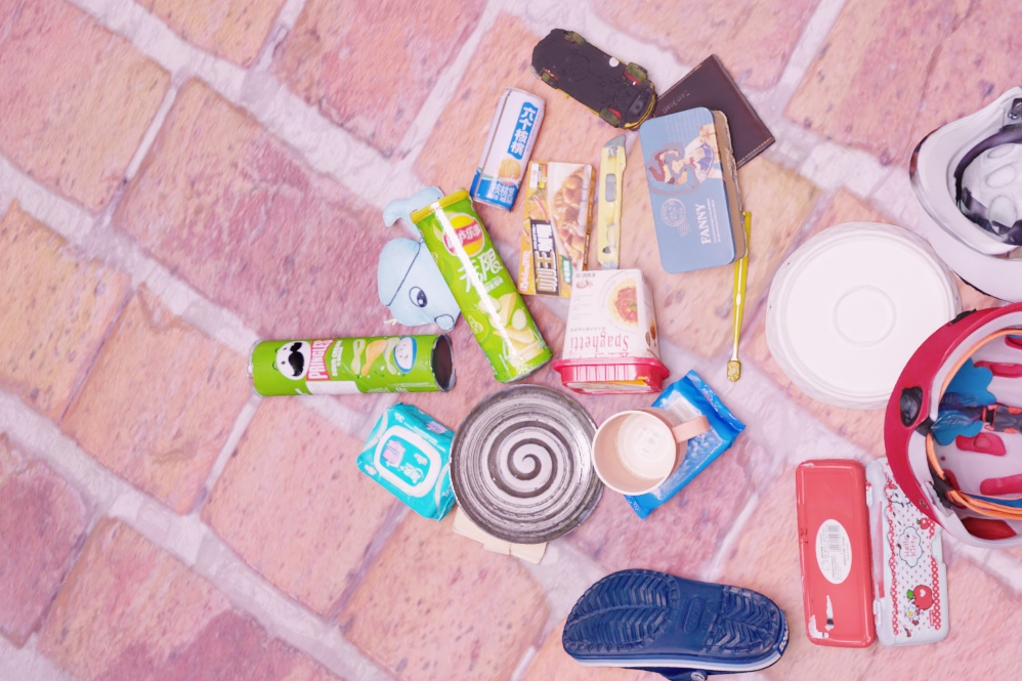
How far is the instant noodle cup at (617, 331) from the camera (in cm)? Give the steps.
Edges: (610, 269), (610, 394)
Real size across the line of sight ≈ 13.6 cm
Size in the image = 394 - 269 = 125 px
Focal length ≈ 940 px
Distance from the camera = focal length * real size / size in the image = 940 * 13.6 / 125 = 102.3 cm
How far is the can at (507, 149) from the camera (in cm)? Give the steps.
Edges: (527, 91), (488, 204)
Real size across the line of sight ≈ 13.7 cm
Size in the image = sqrt((527 - 488)^2 + (204 - 91)^2) = 120 px
Distance from the camera = focal length * real size / size in the image = 940 * 13.7 / 120 = 107.3 cm
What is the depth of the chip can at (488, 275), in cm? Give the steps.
Edges: (436, 199), (529, 375)
Real size across the line of sight ≈ 22.3 cm
Size in the image = sqrt((529 - 436)^2 + (375 - 199)^2) = 199 px
Distance from the camera = focal length * real size / size in the image = 940 * 22.3 / 199 = 105.3 cm
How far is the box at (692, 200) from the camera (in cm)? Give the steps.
Edges: (680, 111), (707, 268)
Real size across the line of sight ≈ 17.2 cm
Size in the image = sqrt((707 - 680)^2 + (268 - 111)^2) = 159 px
Distance from the camera = focal length * real size / size in the image = 940 * 17.2 / 159 = 101.7 cm
